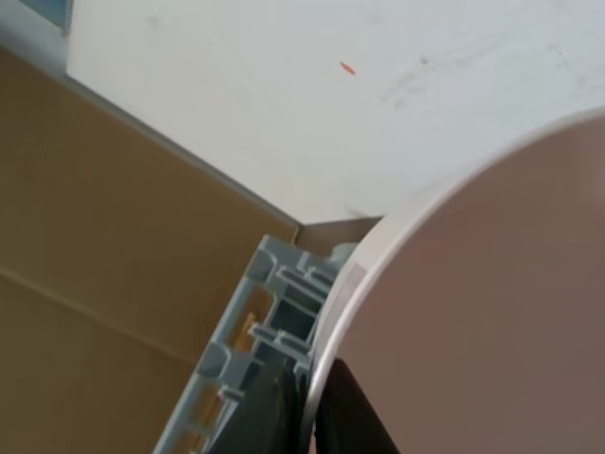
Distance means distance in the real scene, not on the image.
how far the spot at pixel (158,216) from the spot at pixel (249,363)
230mm
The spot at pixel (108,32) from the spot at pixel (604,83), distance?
386mm
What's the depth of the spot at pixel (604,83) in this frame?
239mm
